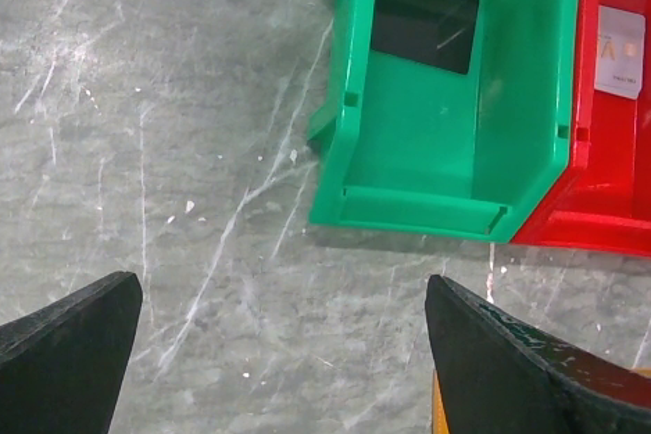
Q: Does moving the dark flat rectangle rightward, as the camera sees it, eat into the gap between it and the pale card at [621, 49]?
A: yes
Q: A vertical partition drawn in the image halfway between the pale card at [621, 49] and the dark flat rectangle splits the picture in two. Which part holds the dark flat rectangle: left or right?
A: left
